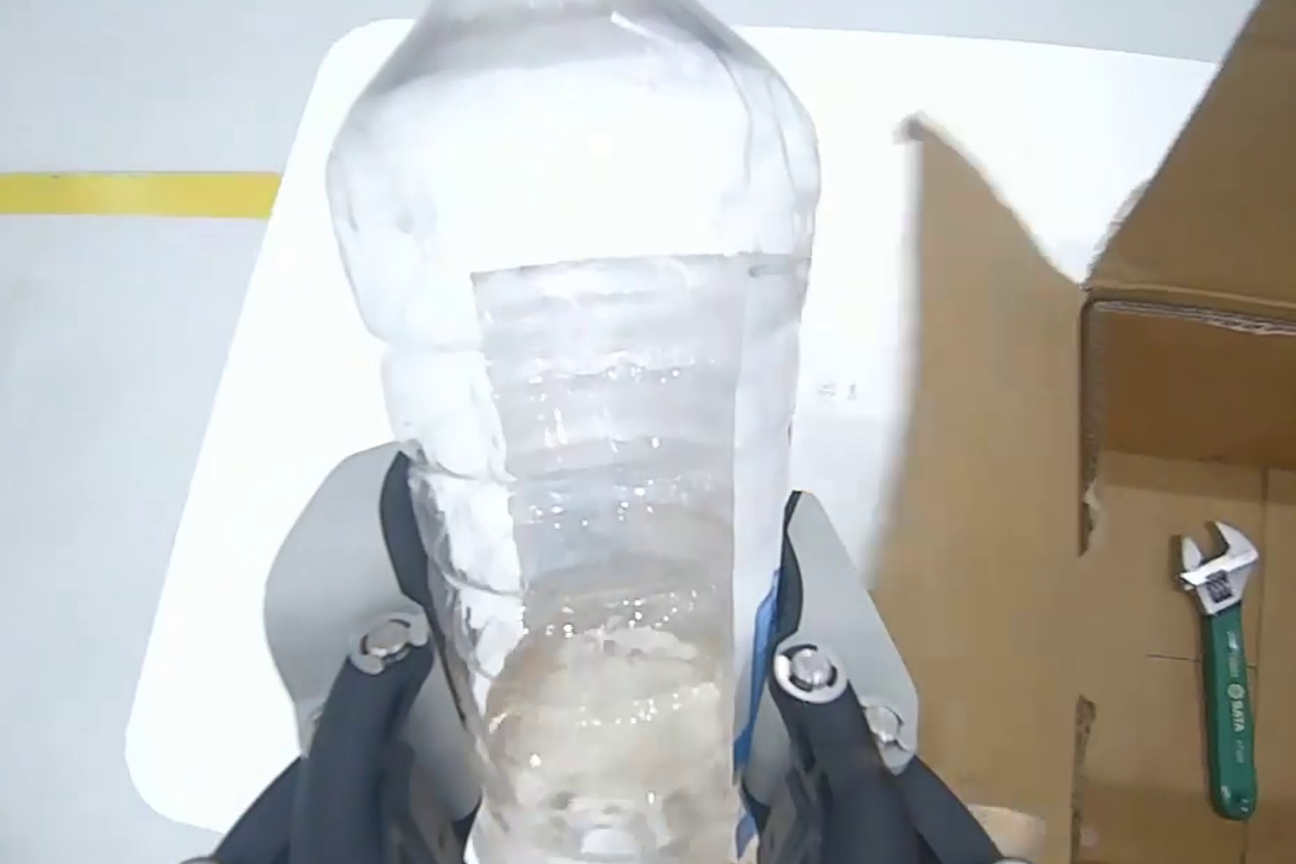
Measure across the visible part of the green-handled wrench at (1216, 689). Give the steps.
True size ≈ 15.5 cm
Endpoints: (1216, 522), (1216, 811)
Size in pixels = 811 − 522 = 289 px
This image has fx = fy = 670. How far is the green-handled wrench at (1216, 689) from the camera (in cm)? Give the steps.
Distance from the camera = focal length × true size ÷ size in pixels = 670 × 15.5 ÷ 289 = 35.9 cm
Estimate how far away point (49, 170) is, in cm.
128.2
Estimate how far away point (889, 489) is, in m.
0.390
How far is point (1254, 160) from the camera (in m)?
0.176
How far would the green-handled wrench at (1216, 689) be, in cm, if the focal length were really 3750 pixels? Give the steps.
Distance from the camera = focal length × true size ÷ size in pixels = 3750 × 15.5 ÷ 289 = 201.1 cm
